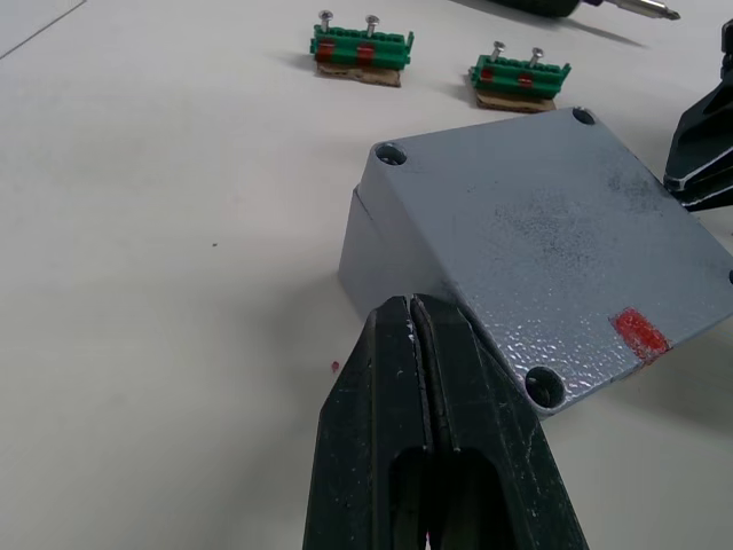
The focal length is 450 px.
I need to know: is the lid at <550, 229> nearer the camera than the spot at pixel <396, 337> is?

no

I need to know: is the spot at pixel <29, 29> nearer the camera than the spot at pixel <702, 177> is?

no

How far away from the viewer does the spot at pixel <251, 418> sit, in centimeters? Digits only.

12.4

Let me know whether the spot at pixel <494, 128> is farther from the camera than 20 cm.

no

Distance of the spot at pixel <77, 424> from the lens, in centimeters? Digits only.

11.5

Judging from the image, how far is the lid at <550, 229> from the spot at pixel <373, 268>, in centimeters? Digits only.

4.6

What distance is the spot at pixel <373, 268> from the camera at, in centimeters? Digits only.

12.4

